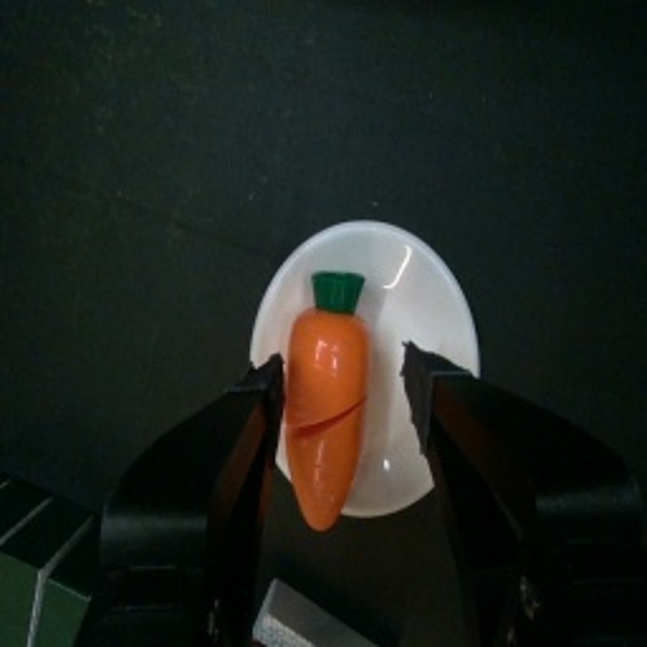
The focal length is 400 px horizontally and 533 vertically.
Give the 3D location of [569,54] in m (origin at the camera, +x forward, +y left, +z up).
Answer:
(0.156, -0.097, 0.080)

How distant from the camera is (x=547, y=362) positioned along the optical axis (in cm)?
17.1

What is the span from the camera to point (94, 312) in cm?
19.2

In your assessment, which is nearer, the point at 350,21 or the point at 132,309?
the point at 350,21

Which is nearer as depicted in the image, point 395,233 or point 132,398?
point 395,233

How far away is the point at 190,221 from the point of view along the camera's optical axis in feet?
0.594

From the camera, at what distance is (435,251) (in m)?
0.171

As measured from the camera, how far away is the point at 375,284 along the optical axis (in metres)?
0.172

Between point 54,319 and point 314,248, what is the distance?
13.5 centimetres

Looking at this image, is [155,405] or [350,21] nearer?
[350,21]

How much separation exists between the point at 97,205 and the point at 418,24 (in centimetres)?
15.6

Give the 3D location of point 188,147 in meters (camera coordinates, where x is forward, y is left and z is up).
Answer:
(0.177, 0.061, 0.058)

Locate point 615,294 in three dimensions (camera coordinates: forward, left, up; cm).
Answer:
(16.5, -12.2, 0.9)

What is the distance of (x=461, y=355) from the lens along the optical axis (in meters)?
0.169

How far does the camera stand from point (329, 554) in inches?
7.86

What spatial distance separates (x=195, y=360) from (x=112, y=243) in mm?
57

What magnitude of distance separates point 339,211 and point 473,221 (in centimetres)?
5.7

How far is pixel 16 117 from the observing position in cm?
18.4

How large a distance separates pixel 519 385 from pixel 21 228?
0.240 m

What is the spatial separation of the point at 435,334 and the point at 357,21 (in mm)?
103

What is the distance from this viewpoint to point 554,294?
0.549ft
